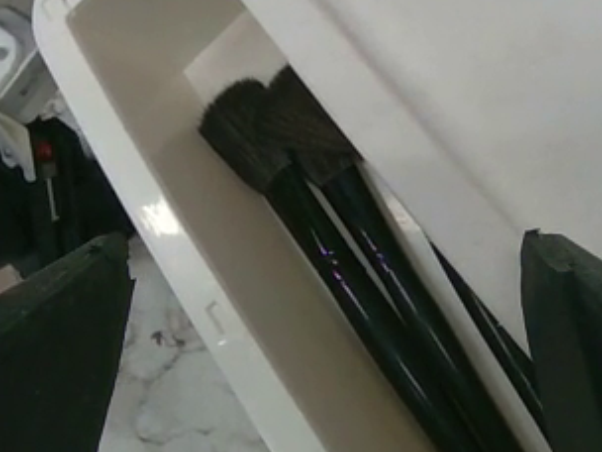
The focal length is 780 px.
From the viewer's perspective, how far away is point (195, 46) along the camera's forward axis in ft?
1.001

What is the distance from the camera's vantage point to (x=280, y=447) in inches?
8.14

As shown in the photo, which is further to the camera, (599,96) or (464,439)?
(464,439)

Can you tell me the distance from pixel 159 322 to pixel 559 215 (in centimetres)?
36.7

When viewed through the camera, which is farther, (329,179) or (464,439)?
(329,179)

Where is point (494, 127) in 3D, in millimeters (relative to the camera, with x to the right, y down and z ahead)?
(45, -23, 177)

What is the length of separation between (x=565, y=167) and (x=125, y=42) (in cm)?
17.3

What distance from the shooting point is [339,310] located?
0.899 feet

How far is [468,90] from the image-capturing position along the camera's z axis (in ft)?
0.592

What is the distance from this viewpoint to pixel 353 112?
7.24 inches

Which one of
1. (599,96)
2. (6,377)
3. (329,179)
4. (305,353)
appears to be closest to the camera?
(6,377)

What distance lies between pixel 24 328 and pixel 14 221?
294 millimetres

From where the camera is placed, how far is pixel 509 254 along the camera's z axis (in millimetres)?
164

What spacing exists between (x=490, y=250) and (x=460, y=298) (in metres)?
0.086

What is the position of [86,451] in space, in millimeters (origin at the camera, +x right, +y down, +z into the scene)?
(-34, 36, 131)

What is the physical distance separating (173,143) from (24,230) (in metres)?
0.159

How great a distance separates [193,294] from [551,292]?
0.121 metres

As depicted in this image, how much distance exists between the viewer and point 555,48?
172mm

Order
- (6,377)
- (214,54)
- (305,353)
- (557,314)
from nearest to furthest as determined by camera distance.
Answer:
(6,377) < (557,314) < (305,353) < (214,54)

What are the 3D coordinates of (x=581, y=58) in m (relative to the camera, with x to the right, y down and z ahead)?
(0.064, -0.038, 0.170)

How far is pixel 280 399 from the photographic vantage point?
208 mm

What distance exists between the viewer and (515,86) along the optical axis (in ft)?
0.576
